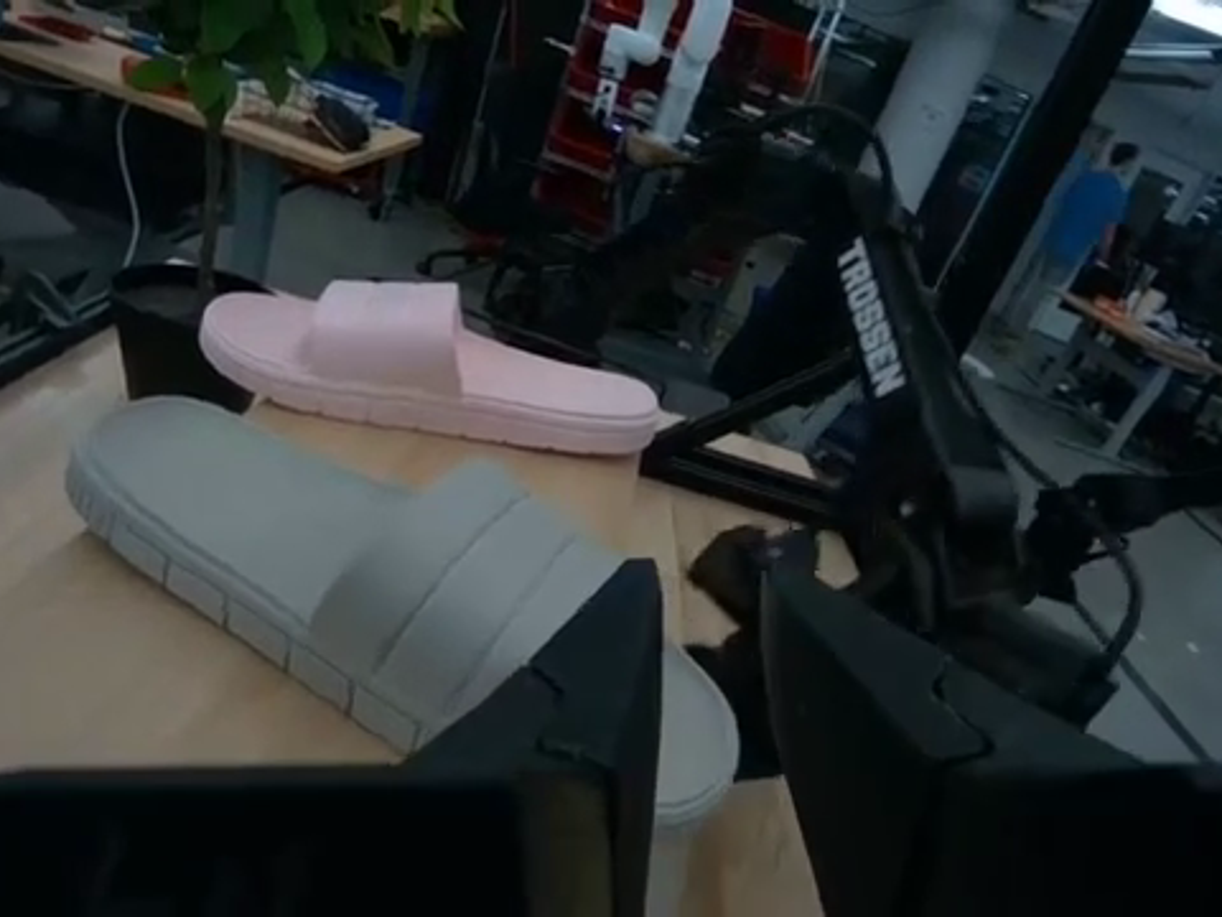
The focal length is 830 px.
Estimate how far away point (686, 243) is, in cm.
60.4
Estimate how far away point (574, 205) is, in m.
4.569
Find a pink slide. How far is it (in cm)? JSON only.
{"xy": [362, 355], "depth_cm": 41.2}
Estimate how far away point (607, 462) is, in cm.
48.4
